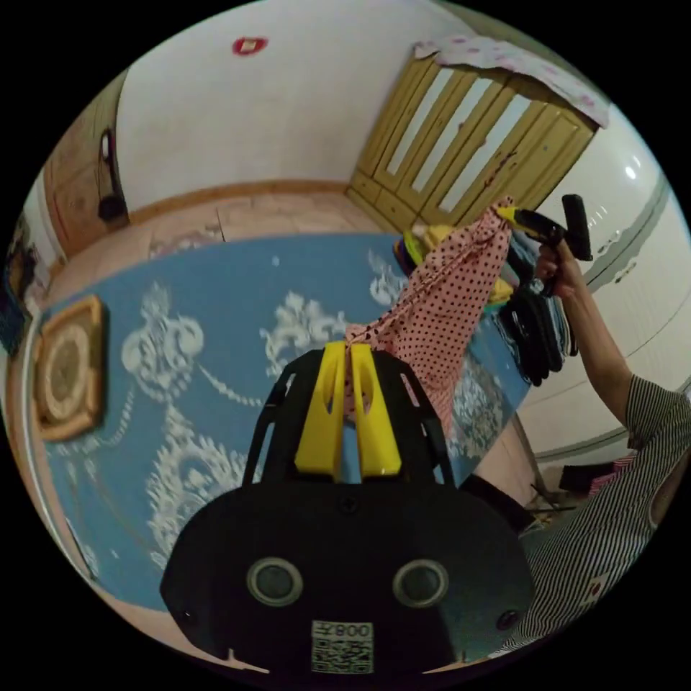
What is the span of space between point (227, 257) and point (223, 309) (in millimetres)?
226

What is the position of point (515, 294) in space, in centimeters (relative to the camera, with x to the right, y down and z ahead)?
(97.0, -33.3, 91.7)

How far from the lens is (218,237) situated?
137.5 cm

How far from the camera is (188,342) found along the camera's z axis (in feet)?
1.46

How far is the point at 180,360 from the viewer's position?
1.383ft

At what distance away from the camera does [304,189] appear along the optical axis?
2079 mm

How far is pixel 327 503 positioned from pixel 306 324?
57.3 cm

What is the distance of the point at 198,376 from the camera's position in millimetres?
427

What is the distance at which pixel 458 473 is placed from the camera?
521 mm

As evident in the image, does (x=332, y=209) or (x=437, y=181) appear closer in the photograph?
(x=437, y=181)

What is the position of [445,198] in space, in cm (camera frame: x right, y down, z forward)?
(91.7, -146.5, 147.8)

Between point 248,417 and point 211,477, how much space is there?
17.8 cm

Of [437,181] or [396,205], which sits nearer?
[437,181]

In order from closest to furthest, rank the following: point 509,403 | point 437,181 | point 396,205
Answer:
point 509,403, point 437,181, point 396,205

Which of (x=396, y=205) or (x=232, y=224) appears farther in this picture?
(x=396, y=205)

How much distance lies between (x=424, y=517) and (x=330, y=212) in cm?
261.9

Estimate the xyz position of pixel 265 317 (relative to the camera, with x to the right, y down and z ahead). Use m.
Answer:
(-0.248, -0.096, 0.555)

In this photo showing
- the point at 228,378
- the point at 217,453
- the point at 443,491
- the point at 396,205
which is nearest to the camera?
the point at 443,491

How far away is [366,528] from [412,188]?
2.52m

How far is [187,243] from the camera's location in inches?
48.86

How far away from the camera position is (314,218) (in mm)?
1891

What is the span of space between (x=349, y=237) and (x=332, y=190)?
222.6 cm

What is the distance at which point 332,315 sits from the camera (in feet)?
2.09
